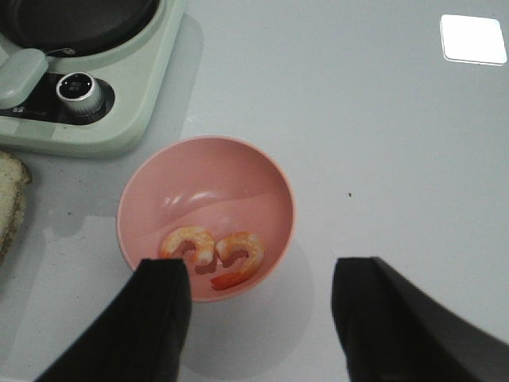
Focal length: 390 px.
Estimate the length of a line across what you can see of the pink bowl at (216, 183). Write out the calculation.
Physical span ≈ 13.2 cm
Opposite edges: (132, 176), (283, 254)
Span in pixels = √((283 - 132)² + (254 - 176)²) = 170 px
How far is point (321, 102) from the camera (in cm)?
41.8
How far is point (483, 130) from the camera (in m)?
0.402
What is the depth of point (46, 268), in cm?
33.7
